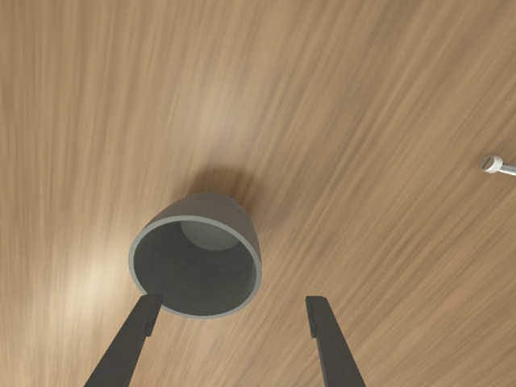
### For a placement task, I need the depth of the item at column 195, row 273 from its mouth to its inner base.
Around 54 mm.

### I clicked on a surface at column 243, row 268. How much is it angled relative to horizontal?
Around 78 degrees.

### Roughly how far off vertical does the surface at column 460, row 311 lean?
Around 90 degrees.

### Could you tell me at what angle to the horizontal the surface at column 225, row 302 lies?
Around 87 degrees.

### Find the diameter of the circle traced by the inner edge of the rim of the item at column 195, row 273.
Around 73 mm.

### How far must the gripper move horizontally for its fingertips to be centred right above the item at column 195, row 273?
Around 27 mm.

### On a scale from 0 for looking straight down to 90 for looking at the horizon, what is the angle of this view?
Around 26 degrees.

